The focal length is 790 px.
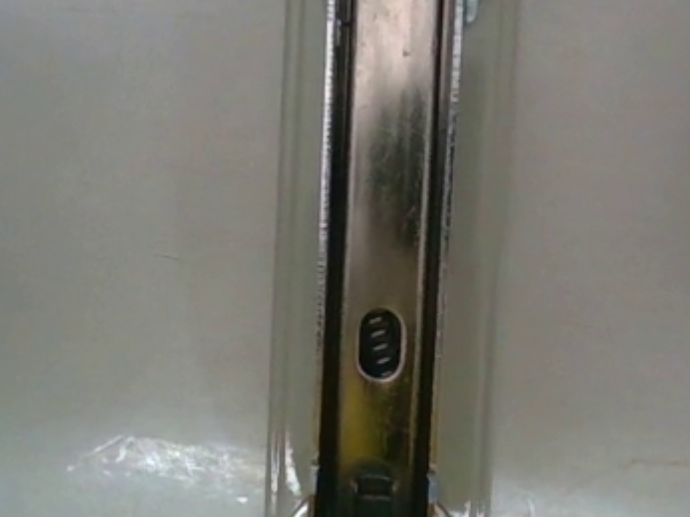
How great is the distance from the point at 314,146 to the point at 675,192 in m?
0.056

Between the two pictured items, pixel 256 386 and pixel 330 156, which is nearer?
pixel 330 156

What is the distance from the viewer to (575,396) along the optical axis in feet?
0.407

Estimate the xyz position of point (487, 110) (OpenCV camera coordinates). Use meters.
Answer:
(0.022, -0.022, 0.119)

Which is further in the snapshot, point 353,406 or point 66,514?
point 66,514

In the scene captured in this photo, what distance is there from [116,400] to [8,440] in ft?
0.072

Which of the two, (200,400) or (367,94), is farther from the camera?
(200,400)

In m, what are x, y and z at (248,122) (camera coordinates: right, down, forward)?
(-0.015, -0.021, 0.124)

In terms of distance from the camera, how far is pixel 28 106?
0.421ft

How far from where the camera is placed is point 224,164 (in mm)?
126

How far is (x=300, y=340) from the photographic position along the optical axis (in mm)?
128

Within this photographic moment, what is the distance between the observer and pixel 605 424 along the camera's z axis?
0.124 m

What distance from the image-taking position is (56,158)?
0.129 meters

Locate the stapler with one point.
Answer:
(385,206)

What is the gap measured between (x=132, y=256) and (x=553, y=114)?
0.232ft

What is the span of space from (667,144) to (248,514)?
3.58 inches

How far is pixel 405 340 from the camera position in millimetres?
94

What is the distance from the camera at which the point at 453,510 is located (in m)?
0.129
